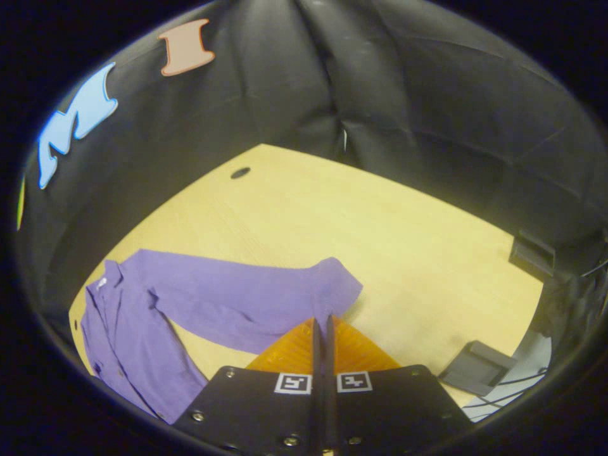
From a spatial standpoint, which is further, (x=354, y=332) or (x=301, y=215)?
(x=301, y=215)

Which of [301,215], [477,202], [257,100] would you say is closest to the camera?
[301,215]

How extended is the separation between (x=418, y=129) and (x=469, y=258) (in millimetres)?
412

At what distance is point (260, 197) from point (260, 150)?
11.48 inches

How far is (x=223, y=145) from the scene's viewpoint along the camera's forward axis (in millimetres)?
545

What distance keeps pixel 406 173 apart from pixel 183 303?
0.636 m

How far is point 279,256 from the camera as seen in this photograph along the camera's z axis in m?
0.263

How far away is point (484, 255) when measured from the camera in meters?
0.177

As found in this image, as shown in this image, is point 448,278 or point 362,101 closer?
point 448,278

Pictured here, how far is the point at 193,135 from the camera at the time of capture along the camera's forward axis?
464mm

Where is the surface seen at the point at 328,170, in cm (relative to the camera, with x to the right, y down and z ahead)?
(4.7, -13.0, 38.9)

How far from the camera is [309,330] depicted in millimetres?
120

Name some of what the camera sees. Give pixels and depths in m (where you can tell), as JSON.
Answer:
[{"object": "purple long-sleeved shirt", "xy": [124, 342]}, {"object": "dark box", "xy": [475, 373]}, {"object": "wooden table", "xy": [371, 215], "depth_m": 0.275}]

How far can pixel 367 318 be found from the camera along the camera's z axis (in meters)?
0.176

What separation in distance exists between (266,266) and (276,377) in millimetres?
179

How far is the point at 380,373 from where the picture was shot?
6.0cm

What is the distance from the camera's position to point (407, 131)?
436 mm

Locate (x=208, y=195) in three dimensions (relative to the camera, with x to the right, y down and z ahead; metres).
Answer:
(-0.230, -0.089, 0.447)
